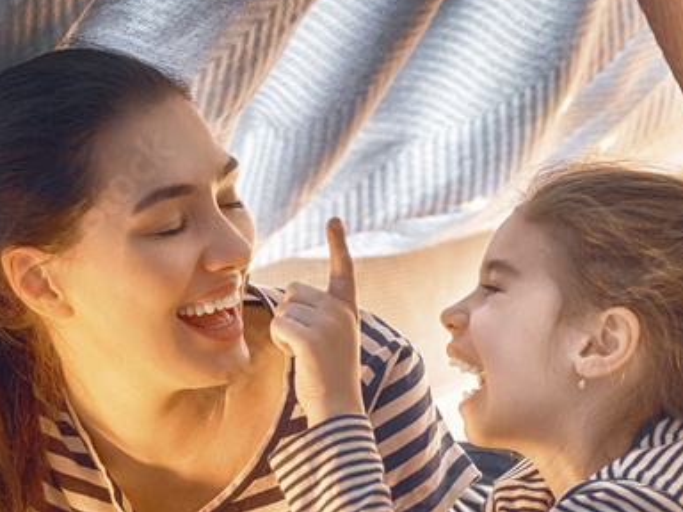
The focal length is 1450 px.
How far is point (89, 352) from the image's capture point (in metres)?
1.25

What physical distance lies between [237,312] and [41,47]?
0.94 feet

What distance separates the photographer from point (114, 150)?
3.92 feet

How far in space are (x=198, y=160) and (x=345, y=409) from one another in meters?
0.26

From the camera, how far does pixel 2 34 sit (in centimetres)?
125

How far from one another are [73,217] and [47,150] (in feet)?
0.19

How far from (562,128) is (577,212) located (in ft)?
2.70

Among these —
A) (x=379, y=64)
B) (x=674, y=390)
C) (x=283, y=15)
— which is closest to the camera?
(x=674, y=390)

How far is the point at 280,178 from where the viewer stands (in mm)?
1747

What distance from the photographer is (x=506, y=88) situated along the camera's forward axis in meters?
1.91

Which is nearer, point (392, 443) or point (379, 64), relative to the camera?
point (392, 443)

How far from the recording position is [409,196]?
77.2 inches

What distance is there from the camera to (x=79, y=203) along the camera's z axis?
3.90ft

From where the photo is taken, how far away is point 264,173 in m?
1.75

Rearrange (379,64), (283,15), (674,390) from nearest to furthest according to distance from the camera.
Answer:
(674,390) → (283,15) → (379,64)

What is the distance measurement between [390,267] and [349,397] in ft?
3.03

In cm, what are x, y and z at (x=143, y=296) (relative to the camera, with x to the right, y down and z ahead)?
(-16, 3, 118)

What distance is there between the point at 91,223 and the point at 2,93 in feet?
0.43

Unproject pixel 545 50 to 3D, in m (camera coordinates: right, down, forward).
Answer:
(0.27, -0.27, 1.89)

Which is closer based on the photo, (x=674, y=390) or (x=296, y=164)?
(x=674, y=390)

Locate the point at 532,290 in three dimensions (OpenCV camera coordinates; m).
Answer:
(0.16, 0.03, 1.20)

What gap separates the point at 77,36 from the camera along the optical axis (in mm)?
1322
